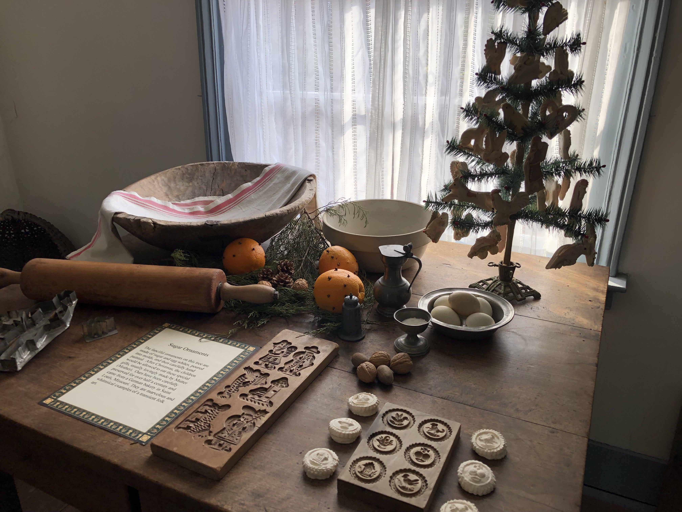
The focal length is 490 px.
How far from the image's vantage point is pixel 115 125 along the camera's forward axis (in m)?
2.06

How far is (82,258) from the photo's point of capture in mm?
1146

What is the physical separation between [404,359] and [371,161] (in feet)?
2.97

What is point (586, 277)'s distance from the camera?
119 centimetres

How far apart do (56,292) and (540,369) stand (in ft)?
3.18

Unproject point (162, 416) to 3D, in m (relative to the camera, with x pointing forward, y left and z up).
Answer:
(0.72, 0.27, -0.24)

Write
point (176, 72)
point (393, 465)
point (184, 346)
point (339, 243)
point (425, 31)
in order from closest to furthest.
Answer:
point (393, 465)
point (184, 346)
point (339, 243)
point (425, 31)
point (176, 72)

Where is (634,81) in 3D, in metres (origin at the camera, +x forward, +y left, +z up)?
(1.21, -0.73, 0.44)

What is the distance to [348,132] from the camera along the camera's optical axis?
1.60m

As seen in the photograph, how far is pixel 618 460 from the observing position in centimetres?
156

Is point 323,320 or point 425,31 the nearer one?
point 323,320

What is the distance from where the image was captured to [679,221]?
1.28 meters

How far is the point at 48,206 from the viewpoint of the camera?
2412 mm

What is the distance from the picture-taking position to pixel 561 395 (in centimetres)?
76

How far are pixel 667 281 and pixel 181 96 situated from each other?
1.74 meters

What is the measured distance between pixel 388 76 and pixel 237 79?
0.56 metres

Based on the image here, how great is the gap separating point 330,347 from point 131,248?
73 cm

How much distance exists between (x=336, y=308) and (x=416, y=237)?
0.93ft

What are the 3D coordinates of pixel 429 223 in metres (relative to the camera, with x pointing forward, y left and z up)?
(1.05, -0.19, 0.07)

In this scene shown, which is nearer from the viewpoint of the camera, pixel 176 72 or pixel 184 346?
pixel 184 346

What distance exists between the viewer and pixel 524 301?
1072mm

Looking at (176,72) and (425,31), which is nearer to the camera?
(425,31)

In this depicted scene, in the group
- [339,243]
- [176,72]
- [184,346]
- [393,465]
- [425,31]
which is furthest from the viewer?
[176,72]
